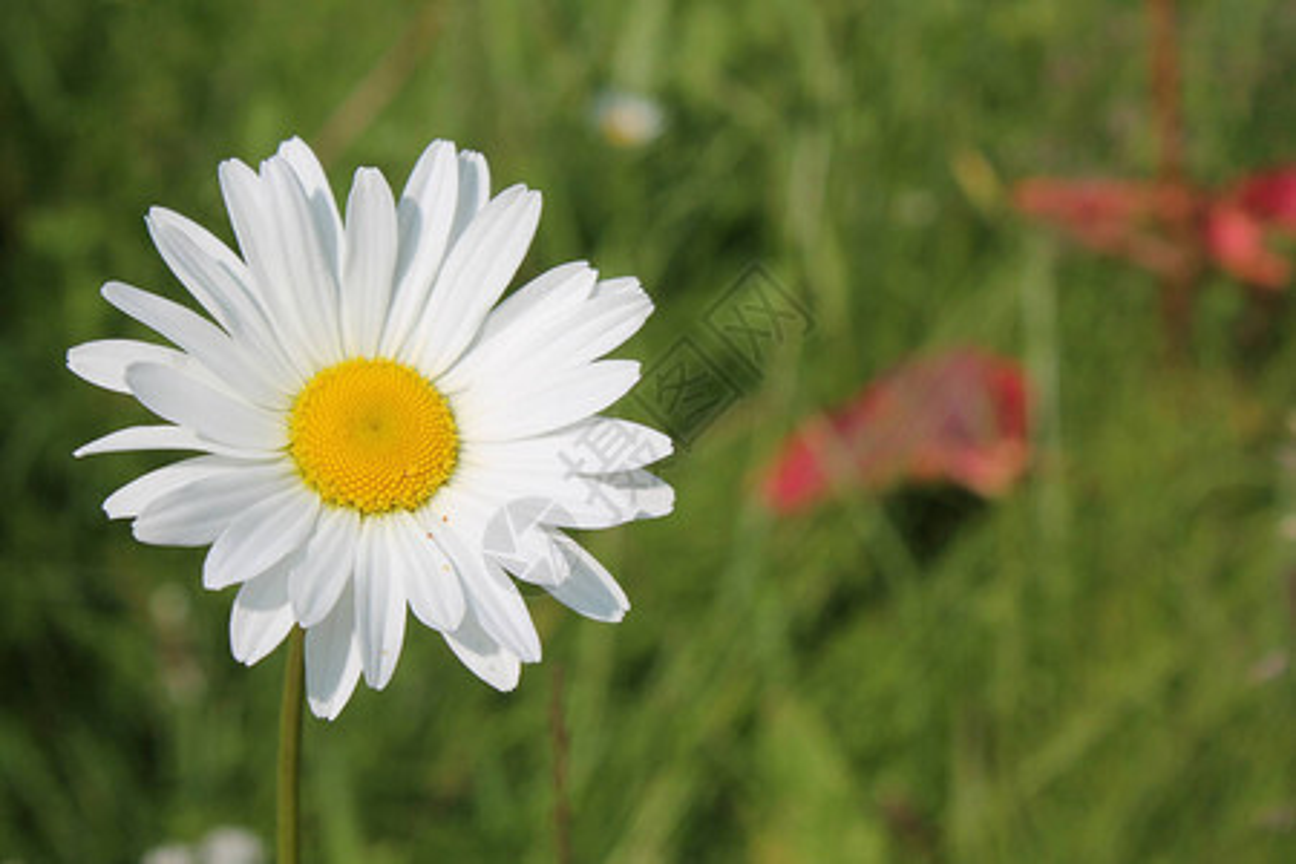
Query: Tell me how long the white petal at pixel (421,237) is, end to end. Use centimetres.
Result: 1.9
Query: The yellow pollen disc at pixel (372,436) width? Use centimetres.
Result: 1.5
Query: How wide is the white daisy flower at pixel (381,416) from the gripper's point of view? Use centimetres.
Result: 5.1
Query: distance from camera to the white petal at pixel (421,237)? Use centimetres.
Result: 19.0
